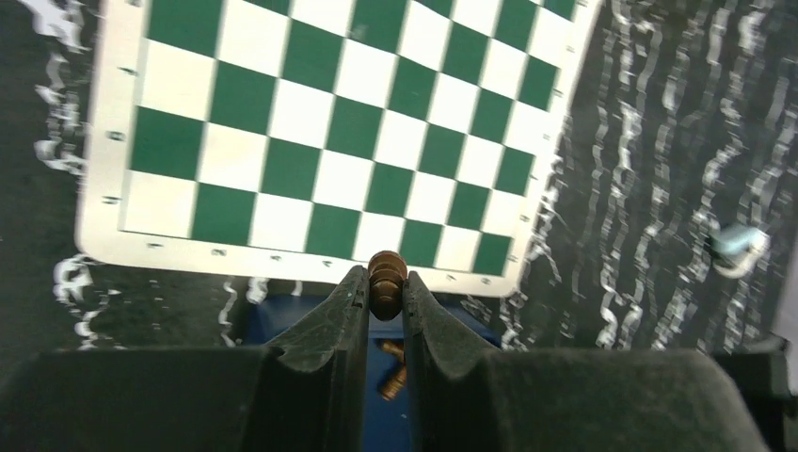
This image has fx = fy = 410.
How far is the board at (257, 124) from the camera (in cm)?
29.7
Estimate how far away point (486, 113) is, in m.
0.322
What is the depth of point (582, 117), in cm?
36.4
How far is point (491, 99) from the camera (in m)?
0.321
